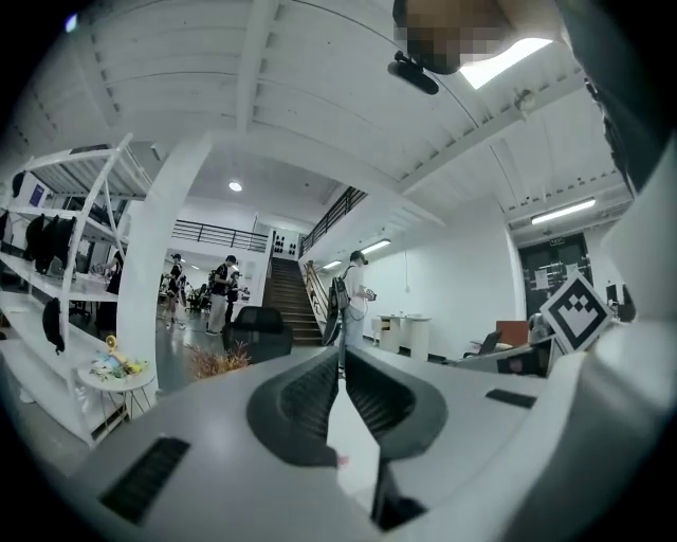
The z-distance from the camera to the spot at <263, 297> is 2.77 m.
Checking the spot at <308, 126> against the spot at <369, 220>, the one with less depth is the spot at <308, 126>.
A straight line from the spot at <374, 203> to the spot at <263, 297> would be 2.58 m long.
Measured from the camera, the spot at <357, 157> is 1.70 m away.
distance from the spot at <308, 126> to the spot at <357, 157> is roughly 0.68 m
Of the two, the spot at <398, 306> and the spot at <374, 203>, the one nearest the camera is the spot at <374, 203>.
The spot at <366, 268> appears at a camera distance of 4.70 m.
The actual distance between the spot at <369, 220> and the spot at <366, 268> is close to 2.08 m.
